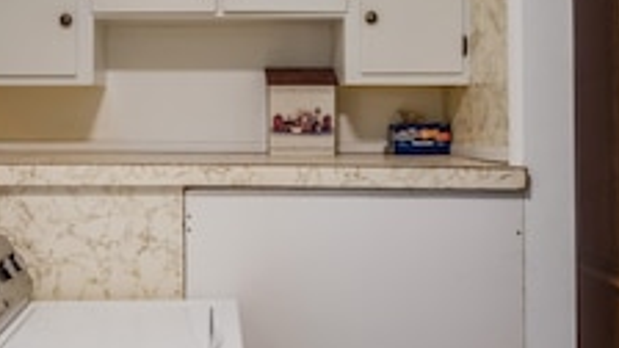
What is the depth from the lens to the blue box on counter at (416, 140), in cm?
271.1
